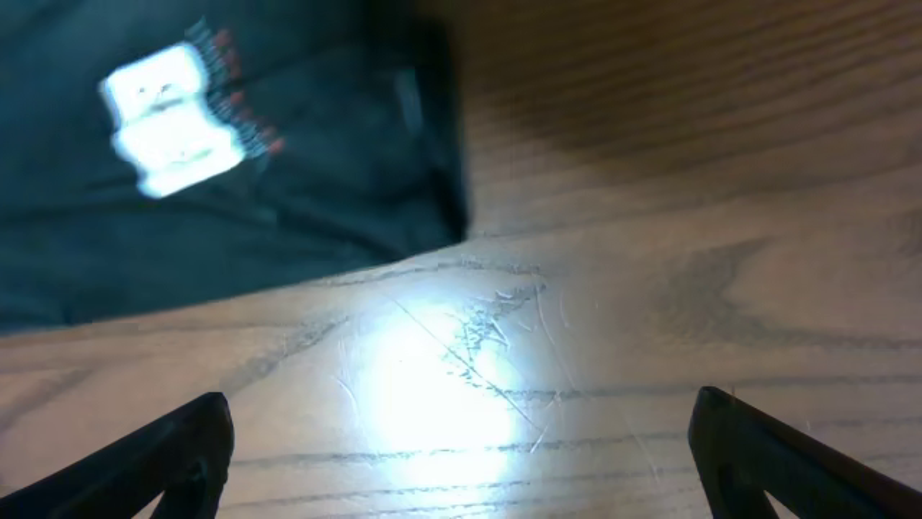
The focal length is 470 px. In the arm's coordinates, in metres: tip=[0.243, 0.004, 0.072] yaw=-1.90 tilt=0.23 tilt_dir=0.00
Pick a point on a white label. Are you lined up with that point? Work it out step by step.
White label: pixel (164, 117)
Spot straight below the gripper: (474, 301)
Gap right in the picture ≈ -0.116 m
Gap up in the picture ≈ 0.068 m
Picture right, in the arm's axes = (cos(yaw), sin(yaw)) = (cos(-1.90), sin(-1.90)) = (-0.323, -0.946)
Picture up, in the arm's axes = (-sin(yaw), cos(yaw)) = (0.946, -0.323)
Move = gap right * picture right + gap up * picture up = -0.116 * (-0.323, -0.946) + 0.068 * (0.946, -0.323) = (0.102, 0.088) m
Target = tip + move = (0.243, 0.004) + (0.102, 0.088) = (0.345, 0.092) m
Distance to move = sqrt(0.102^2 + 0.088^2) = 0.135 m
Lined up (within 0.02 m)? 0.135 >= 0.02, so no
